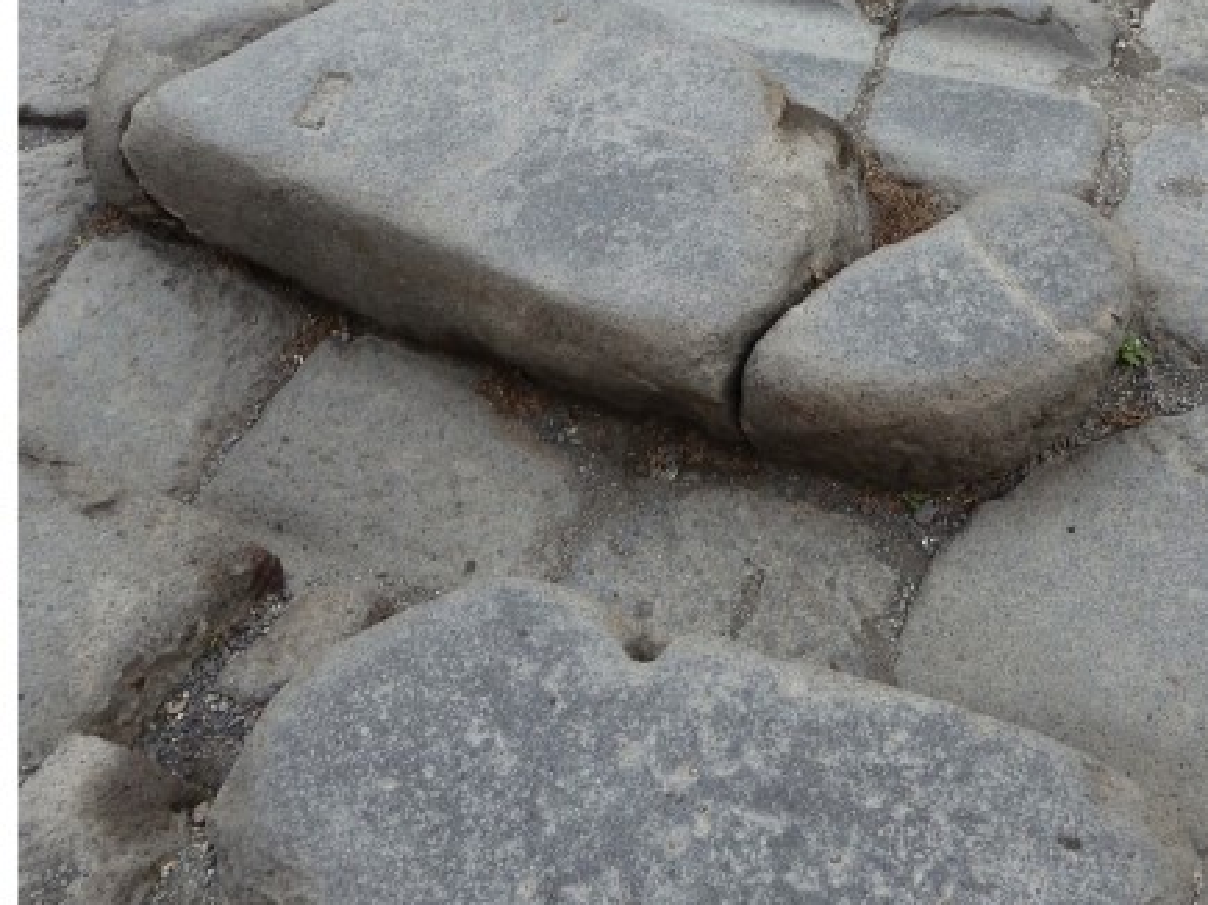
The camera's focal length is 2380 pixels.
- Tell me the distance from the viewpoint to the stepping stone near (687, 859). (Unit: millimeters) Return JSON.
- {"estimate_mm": 2028}
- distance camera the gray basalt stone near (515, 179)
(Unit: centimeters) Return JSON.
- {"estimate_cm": 253.9}
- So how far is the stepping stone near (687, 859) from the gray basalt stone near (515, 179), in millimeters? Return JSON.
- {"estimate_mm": 797}
